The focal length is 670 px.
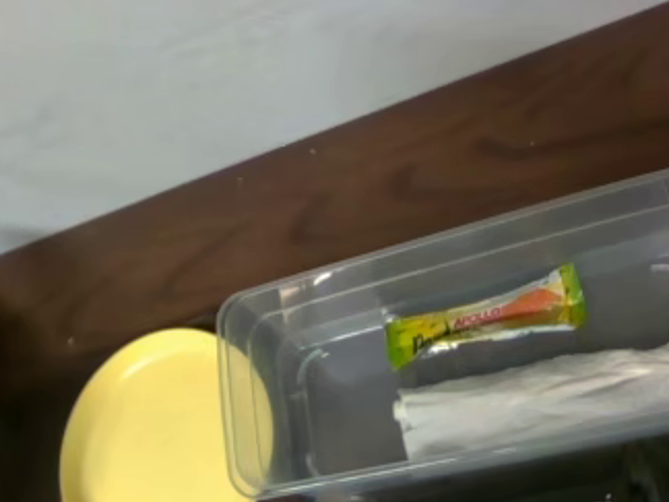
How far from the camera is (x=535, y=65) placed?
57.0cm

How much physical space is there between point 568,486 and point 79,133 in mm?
455

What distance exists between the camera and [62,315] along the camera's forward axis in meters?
0.620

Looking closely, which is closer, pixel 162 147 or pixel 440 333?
pixel 440 333

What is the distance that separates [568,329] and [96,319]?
1.323 feet

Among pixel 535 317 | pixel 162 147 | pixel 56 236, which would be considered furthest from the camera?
pixel 56 236

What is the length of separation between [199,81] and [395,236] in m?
0.201

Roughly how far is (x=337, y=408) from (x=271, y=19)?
29.1 centimetres

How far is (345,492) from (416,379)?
0.094 m

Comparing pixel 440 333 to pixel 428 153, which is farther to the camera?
pixel 428 153

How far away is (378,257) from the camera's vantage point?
452 mm

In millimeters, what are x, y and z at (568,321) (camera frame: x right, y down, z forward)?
(153, 46, 454)

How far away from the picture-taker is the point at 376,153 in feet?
1.915

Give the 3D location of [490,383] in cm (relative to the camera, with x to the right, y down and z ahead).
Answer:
(10.0, 8.5, 44.1)

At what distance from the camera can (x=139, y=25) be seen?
476 millimetres

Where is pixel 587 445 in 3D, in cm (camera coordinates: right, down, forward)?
(14.7, 11.3, 40.3)

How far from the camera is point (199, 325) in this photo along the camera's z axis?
1.857 ft

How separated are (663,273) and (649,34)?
21.1cm

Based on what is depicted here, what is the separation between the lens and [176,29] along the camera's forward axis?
48.6 centimetres

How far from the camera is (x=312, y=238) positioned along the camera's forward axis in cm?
56.7

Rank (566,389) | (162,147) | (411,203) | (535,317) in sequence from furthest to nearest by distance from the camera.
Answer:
(162,147), (411,203), (535,317), (566,389)

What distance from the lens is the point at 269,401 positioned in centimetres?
46.3

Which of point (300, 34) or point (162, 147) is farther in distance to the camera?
point (162, 147)
